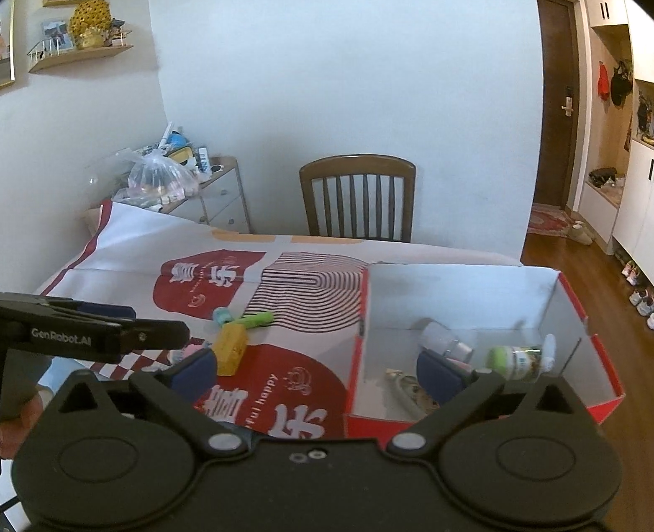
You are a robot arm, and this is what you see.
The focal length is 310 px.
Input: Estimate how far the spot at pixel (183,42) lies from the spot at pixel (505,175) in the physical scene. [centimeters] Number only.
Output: 150.9
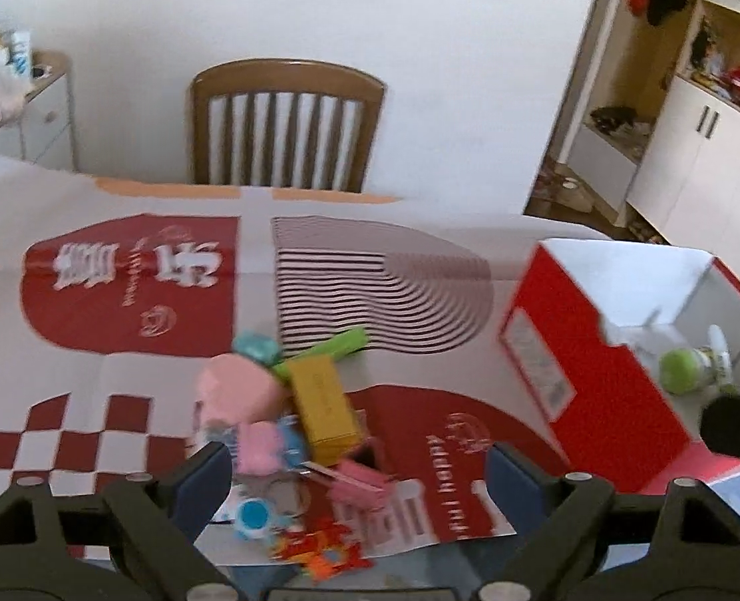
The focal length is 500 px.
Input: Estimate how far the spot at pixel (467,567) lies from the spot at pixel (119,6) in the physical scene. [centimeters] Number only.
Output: 122.8
